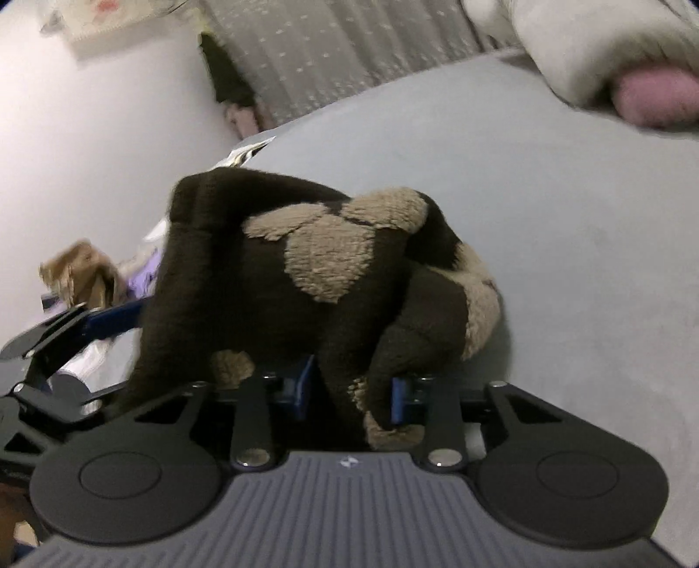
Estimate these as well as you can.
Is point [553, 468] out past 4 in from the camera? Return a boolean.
False
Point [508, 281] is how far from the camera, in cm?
19.5 cm
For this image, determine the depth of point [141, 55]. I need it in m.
1.483 m
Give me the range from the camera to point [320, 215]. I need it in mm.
143 mm
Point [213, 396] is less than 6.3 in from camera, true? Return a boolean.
True
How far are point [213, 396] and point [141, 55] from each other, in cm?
265.1 cm
